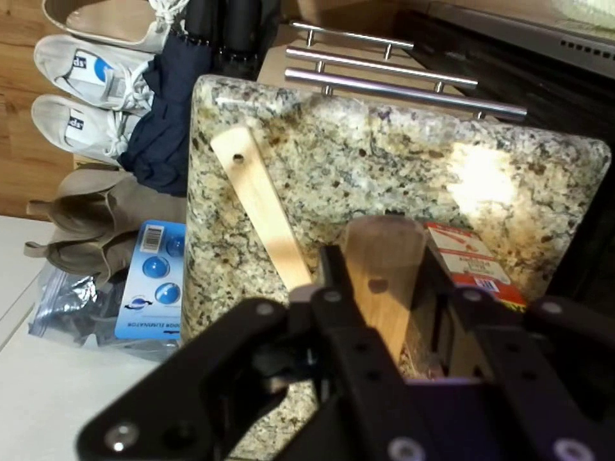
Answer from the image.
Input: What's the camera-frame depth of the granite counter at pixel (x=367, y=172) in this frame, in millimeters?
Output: Roughly 321 mm from the viewpoint.
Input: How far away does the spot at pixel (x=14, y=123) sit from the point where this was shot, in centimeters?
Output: Close to 112.9 cm.
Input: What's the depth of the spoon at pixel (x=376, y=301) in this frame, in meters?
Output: Estimated at 0.163 m.
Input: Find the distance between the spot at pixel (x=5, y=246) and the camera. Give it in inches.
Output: 44.4 in from the camera.
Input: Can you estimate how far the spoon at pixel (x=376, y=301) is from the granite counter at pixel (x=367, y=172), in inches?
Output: Just about 6.8 in.
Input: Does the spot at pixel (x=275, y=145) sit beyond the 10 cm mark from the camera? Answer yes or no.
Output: Yes
